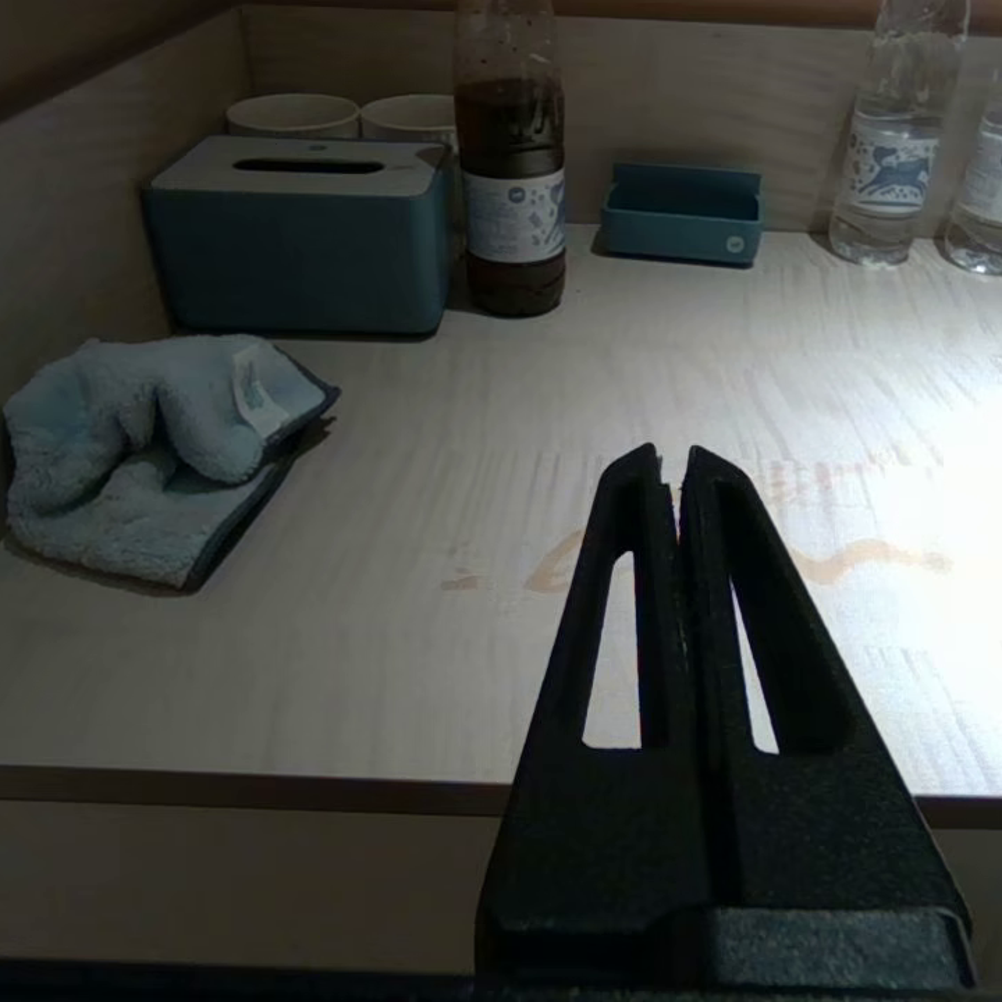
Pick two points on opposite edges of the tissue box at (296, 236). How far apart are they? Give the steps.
Real span ≈ 12.0 cm
Opposite edges: (294, 334), (299, 138)
Span in the image = sqrt((299 - 294)^2 + (334 - 138)^2) = 196 px
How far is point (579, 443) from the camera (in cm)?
46.6
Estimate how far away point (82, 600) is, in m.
0.366
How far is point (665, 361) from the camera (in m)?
0.540
